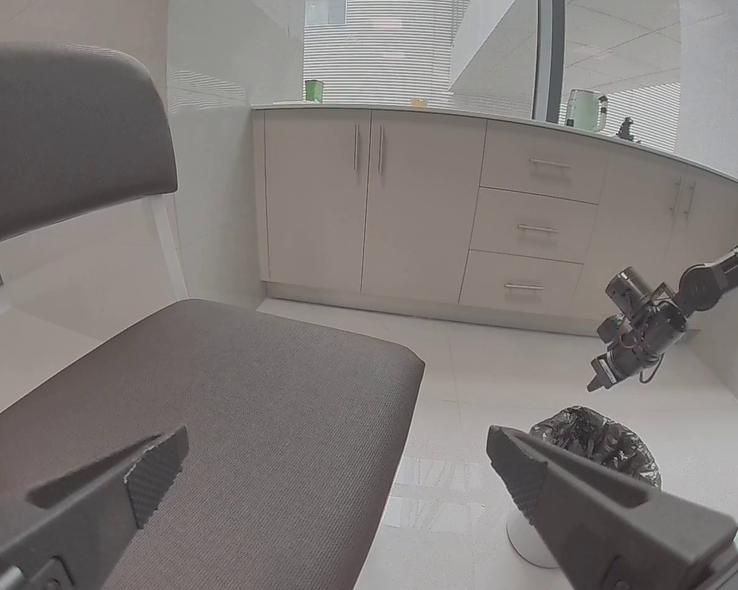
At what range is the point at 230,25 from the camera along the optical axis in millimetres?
695

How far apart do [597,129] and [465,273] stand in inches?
34.82

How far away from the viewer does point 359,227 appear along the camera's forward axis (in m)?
1.133

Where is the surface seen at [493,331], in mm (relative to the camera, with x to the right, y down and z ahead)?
(509, 152, 1282)

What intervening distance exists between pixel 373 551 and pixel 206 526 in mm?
510

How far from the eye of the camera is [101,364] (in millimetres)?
287

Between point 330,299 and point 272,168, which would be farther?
point 330,299

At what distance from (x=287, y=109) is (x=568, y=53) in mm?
1327

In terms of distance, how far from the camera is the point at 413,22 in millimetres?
1253

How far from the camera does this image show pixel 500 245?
1.101 m

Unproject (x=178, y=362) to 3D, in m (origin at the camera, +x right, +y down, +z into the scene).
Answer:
(-0.203, 0.075, 0.309)

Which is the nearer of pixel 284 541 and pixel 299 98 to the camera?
pixel 284 541

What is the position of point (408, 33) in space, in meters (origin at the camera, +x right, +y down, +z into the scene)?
(0.225, -1.261, 1.280)

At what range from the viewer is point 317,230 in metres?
1.154

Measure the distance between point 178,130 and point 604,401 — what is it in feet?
4.832

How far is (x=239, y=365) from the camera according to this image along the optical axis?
0.318 m

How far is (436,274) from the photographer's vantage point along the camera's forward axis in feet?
3.870

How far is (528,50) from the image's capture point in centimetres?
120.6

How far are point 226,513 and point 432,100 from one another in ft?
5.655

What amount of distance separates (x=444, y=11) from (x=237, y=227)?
1434 millimetres

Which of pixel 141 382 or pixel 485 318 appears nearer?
pixel 141 382

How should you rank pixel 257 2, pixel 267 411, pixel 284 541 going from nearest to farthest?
pixel 284 541 → pixel 267 411 → pixel 257 2

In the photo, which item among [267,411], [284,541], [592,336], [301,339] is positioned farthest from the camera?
[592,336]
